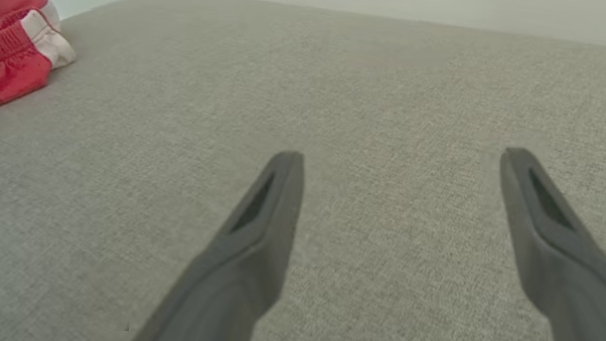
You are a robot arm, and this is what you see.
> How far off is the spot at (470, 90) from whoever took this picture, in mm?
Approximately 265 millimeters.
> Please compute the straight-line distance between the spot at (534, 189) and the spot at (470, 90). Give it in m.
Approximately 0.189 meters.
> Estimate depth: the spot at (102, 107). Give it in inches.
Roughly 13.3 inches.
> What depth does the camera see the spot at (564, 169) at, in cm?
I'd say 19.2 centimeters.
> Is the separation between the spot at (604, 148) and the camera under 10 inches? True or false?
True.
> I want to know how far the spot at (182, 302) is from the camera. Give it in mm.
The camera is 80 millimeters from the spot at (182, 302).
